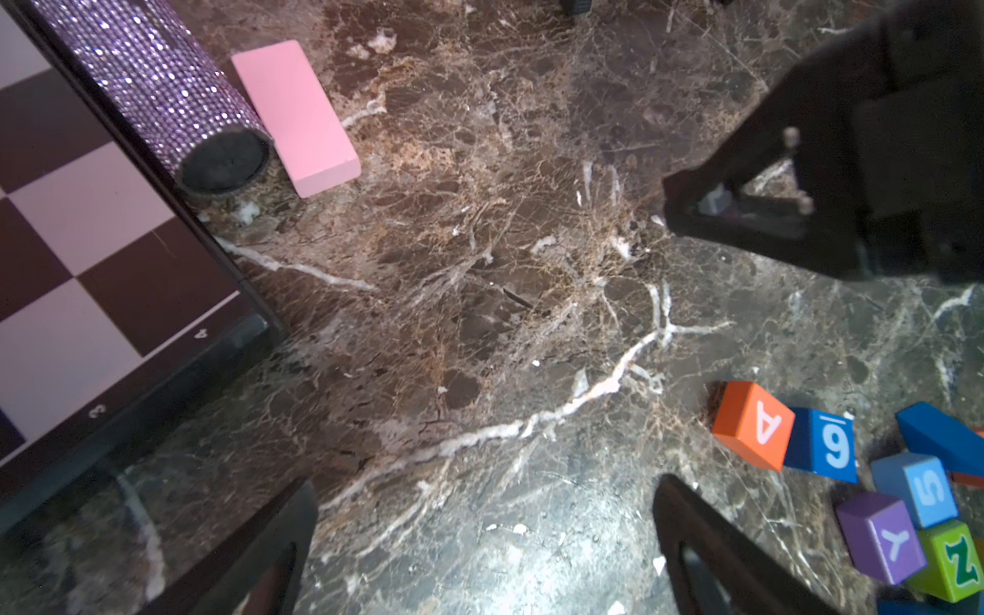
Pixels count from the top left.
1. Move the end effector until it points at the pink block located at x=315, y=150 — how far in each direction, sideways and vertical?
left: 71 millimeters, up: 74 millimeters
2. Report the distance the cube located at x=821, y=441 lies ahead of the fingertips along the gripper's heading.
around 63 millimeters
3. how much further does the gripper need to advance to be level with the pink block located at x=315, y=150
around 94 millimeters
4. How far is the glittery purple cylinder located at x=203, y=131 from the fingertips, broken down into sideways, up-down and forward-back?
left: 95 millimeters, up: 83 millimeters, forward: 66 millimeters
